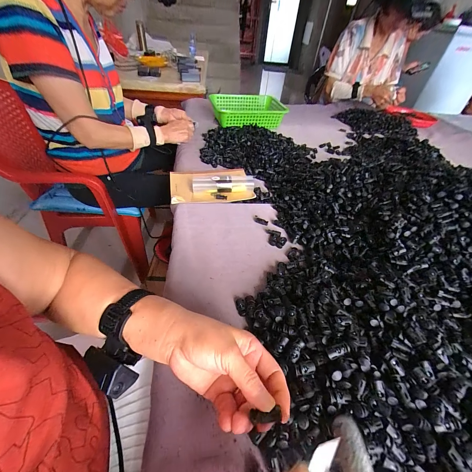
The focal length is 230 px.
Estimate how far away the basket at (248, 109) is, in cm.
100.0
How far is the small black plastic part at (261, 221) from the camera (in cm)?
52.3
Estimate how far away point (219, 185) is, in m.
0.58
